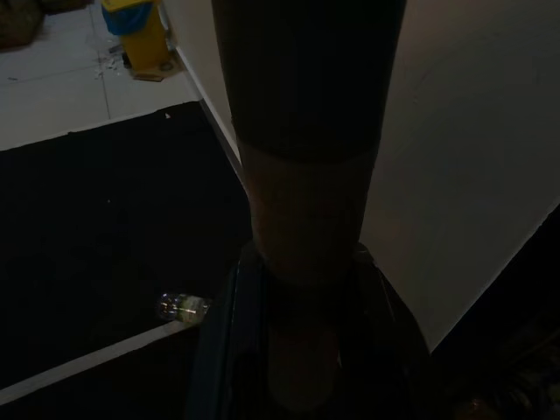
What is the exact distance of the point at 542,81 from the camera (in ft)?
0.513

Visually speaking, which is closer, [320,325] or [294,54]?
[294,54]

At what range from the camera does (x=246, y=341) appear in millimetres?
62

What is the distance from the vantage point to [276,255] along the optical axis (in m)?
0.070

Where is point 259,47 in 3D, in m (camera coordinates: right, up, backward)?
(-0.003, 0.025, -0.056)

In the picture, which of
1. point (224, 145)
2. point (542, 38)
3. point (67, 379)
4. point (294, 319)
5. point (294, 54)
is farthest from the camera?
point (224, 145)

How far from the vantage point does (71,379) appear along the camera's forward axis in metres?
0.619

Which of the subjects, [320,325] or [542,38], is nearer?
[320,325]

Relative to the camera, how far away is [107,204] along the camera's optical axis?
0.888 metres

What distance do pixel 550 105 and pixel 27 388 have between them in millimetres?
807

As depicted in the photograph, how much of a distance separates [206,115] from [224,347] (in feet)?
3.614

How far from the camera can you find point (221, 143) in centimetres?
101.2

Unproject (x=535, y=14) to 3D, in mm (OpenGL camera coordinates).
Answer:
(108, 81, -149)

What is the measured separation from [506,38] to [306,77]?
0.158m

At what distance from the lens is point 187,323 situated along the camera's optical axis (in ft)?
2.191

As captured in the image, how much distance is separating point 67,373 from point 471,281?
26.81 inches

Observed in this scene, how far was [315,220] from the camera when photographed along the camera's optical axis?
0.201 feet

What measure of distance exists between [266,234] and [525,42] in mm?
163

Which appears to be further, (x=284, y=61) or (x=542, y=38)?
(x=542, y=38)

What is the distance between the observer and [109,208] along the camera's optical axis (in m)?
0.880

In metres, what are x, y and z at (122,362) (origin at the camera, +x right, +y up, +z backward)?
(-0.283, -0.280, -0.633)

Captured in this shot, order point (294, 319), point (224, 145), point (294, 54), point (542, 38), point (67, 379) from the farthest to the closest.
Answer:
point (224, 145) > point (67, 379) > point (542, 38) > point (294, 319) > point (294, 54)
